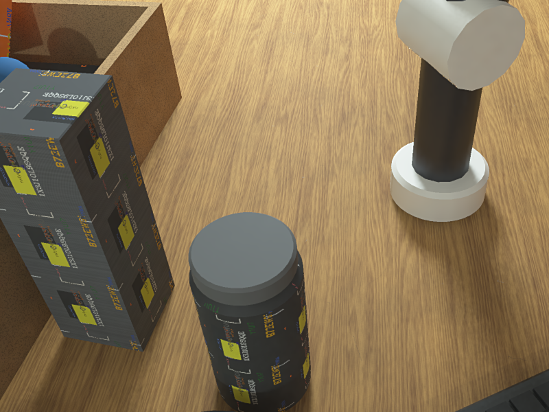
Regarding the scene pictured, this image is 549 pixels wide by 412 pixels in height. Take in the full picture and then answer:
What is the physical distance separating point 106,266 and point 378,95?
414 millimetres

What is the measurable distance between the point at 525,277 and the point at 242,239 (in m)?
0.266

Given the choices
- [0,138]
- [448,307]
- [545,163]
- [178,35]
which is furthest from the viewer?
[178,35]

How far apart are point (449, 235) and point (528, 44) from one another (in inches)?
13.96

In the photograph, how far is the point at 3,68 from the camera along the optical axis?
0.574 metres

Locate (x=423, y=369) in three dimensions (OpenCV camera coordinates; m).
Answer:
(0.109, 0.119, 0.452)

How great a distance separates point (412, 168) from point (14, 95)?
13.38 inches

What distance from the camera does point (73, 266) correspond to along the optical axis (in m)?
0.424

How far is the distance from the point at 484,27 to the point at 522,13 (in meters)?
0.452

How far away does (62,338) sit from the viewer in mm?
499

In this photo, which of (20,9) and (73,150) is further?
(20,9)

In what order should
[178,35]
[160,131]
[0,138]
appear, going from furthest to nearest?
[178,35], [160,131], [0,138]

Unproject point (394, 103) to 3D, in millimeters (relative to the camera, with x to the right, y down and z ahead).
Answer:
(135, -116, 698)

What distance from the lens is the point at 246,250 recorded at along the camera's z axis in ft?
1.183

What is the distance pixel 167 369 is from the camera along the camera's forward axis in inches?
18.48

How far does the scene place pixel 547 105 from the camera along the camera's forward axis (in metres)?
0.672

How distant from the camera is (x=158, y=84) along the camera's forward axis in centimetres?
67.3

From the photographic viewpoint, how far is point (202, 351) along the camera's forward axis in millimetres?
479

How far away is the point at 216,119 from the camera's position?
704 millimetres

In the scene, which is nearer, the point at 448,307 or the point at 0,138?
the point at 0,138

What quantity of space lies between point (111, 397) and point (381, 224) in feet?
0.891

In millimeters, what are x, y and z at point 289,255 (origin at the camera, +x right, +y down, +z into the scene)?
(9, 28, 355)

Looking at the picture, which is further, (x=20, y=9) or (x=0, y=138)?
(x=20, y=9)
